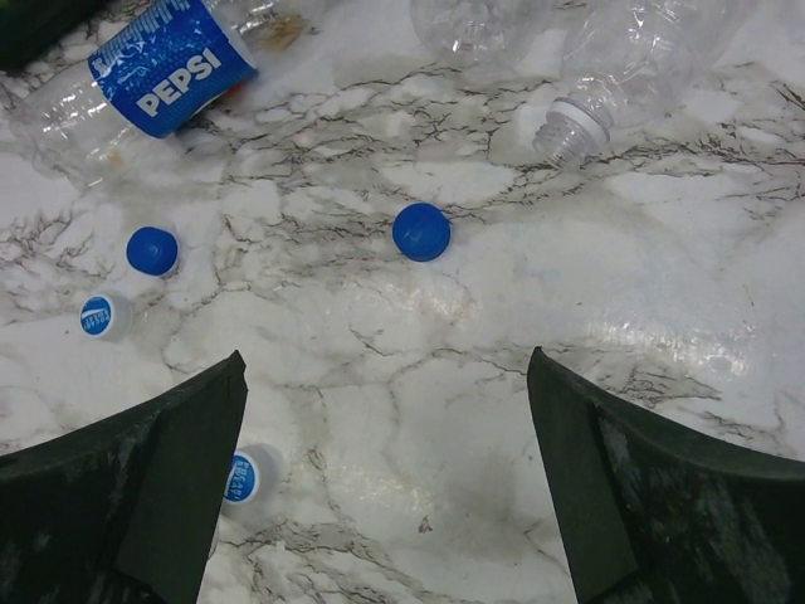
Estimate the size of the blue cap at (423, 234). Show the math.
Real size ≈ 3.1 cm
Edge pixels: (401, 212), (442, 253)
Size in the image = sqrt((442 - 401)^2 + (253 - 212)^2) = 58 px
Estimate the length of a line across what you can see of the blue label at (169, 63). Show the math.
Real size ≈ 7.6 cm
Edge pixels: (114, 106), (219, 26)
Size in the image = sqrt((219 - 114)^2 + (106 - 26)^2) = 132 px
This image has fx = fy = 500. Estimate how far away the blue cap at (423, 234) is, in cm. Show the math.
Depth = focal length * real size / size in the image = 500 * 3.1 / 58 = 26.7 cm
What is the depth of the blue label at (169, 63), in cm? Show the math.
Depth = focal length * real size / size in the image = 500 * 7.6 / 132 = 28.8 cm
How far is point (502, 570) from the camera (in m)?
0.238
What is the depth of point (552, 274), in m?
0.252
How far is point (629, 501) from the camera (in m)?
0.083
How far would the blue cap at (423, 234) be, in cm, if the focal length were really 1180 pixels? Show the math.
Depth = focal length * real size / size in the image = 1180 * 3.1 / 58 = 63.1 cm
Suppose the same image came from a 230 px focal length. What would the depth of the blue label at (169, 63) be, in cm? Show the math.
Depth = focal length * real size / size in the image = 230 * 7.6 / 132 = 13.2 cm
